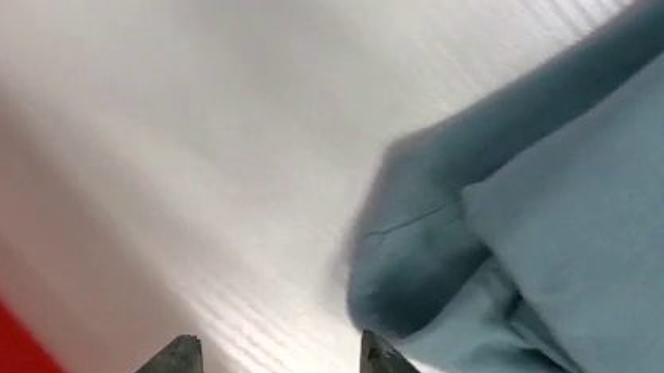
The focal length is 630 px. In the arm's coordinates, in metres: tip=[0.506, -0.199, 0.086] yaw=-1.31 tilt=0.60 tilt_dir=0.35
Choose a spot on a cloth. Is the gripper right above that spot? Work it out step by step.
Cloth: pixel (621, 284)
Where the gripper would land: (292, 281)
Gap right in the picture ≈ 0.100 m
Gap up in the picture ≈ 0.004 m
Picture right, in the arm's axes = (cos(yaw), sin(yaw)) = (cos(-1.31), sin(-1.31)) = (0.258, -0.966)
Picture up, in the arm's axes = (-sin(yaw), cos(yaw)) = (0.966, 0.258)
Move = gap right * picture right + gap up * picture up = 0.100 * (0.258, -0.966) + 0.004 * (0.966, 0.258) = (0.030, -0.096) m
Goal = tip + move = (0.506, -0.199) + (0.030, -0.096) = (0.536, -0.295) m
Distance to move = sqrt(0.030^2 + (-0.096)^2) = 0.101 m
Lined up (within 0.02 m)? 0.101 >= 0.02, so no
